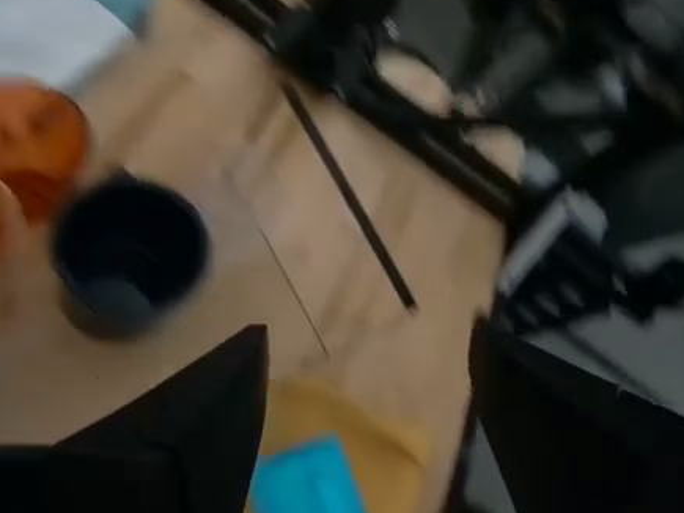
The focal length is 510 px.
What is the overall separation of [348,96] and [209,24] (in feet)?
0.639

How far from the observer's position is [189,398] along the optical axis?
0.228 feet

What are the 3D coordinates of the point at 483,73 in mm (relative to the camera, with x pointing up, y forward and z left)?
(101, 284, -78)

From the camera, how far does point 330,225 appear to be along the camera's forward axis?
59.3cm

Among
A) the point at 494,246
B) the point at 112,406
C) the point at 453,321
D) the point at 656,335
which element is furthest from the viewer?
the point at 656,335

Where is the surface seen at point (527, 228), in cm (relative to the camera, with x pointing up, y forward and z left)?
(4.0, 74.1, -26.7)

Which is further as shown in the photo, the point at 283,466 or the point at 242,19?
the point at 242,19

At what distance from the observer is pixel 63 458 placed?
0.122 ft

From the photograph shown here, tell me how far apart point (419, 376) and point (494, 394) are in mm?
492

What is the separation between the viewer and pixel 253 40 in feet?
2.153

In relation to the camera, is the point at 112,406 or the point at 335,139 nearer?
the point at 112,406

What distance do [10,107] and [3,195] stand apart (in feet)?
0.404

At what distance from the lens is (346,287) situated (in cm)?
56.9

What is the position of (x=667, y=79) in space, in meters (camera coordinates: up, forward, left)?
(0.092, 0.267, -0.169)

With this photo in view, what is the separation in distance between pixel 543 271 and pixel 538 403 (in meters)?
0.769

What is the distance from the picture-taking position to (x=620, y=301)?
799 mm

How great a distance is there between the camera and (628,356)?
2.326m

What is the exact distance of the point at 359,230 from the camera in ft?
2.007

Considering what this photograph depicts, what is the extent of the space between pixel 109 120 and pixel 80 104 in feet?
0.097

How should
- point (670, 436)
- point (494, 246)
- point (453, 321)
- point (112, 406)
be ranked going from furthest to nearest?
1. point (494, 246)
2. point (453, 321)
3. point (112, 406)
4. point (670, 436)

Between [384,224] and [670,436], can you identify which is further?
[384,224]

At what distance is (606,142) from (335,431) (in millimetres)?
471

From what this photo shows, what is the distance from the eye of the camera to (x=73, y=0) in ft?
1.664
